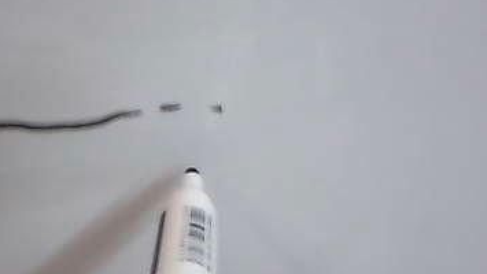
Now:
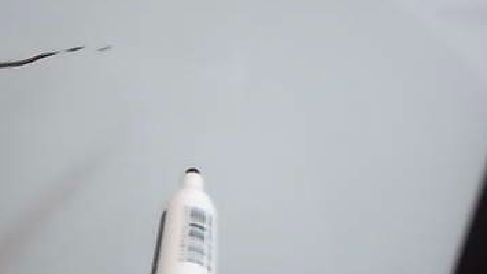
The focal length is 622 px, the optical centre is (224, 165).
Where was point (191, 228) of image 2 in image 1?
moved
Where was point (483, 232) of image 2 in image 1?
out of view
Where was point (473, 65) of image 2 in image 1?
out of view
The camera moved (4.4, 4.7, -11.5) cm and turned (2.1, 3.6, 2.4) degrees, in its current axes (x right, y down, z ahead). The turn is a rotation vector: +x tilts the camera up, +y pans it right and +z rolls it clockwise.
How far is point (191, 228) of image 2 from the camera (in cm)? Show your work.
Same point in image 1: it moved, so can't triangulate
Estimated depth ≈ 14.2 cm
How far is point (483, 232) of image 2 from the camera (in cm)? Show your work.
Same point in image 1: out of view, so can't triangulate
Estimated depth ≈ 34.3 cm
